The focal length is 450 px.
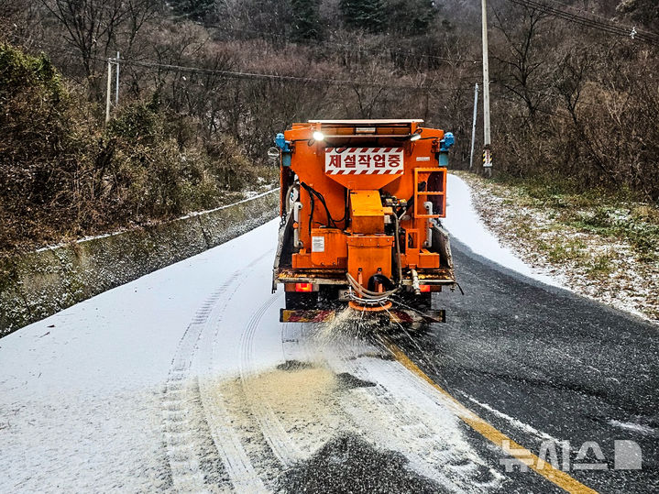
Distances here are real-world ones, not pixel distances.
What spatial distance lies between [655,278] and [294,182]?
6070mm

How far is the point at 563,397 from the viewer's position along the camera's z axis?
3.68m

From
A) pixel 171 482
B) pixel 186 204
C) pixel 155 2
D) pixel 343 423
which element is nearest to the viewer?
pixel 171 482

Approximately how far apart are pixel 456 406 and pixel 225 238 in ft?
29.6

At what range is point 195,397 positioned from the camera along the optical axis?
3.67 meters

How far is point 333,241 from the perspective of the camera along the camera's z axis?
5184 mm

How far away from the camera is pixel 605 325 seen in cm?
550

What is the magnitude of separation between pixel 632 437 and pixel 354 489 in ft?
6.65

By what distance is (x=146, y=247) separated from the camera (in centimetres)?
799

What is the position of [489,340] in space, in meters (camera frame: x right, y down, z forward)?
(1.79, 1.04, 5.00)

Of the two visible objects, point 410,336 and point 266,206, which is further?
point 266,206

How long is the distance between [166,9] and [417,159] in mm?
51339

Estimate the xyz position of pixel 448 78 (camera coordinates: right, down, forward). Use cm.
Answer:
(1466, -2075, 5520)

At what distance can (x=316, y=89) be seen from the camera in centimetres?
4028

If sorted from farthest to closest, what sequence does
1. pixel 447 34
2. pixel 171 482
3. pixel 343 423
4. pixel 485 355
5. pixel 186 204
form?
pixel 447 34 > pixel 186 204 > pixel 485 355 > pixel 343 423 > pixel 171 482

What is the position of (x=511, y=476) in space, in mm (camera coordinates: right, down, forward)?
(1102, 1385, 2712)

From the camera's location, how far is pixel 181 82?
3010cm

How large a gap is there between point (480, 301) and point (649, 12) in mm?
36402

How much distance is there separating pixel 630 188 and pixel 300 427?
15078 millimetres

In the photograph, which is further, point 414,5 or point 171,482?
point 414,5

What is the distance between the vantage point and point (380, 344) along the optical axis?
497cm

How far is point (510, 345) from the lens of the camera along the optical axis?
486 cm

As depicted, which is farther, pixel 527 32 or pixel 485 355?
pixel 527 32
